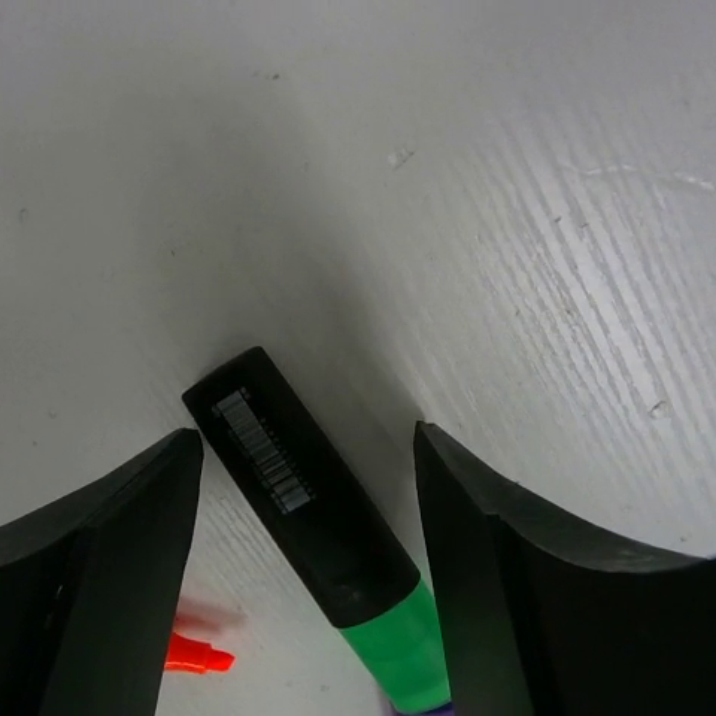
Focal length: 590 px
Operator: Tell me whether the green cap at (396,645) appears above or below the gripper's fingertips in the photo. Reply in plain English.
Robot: The green cap at (396,645) appears below the gripper's fingertips in the photo.
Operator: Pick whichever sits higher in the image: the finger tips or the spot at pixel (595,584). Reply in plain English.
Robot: In the image, the finger tips appear higher than the spot at pixel (595,584).
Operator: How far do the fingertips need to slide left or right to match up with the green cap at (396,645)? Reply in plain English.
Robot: The off-center distance of the green cap at (396,645) from the gripper centerline is 2.2 cm to the right.
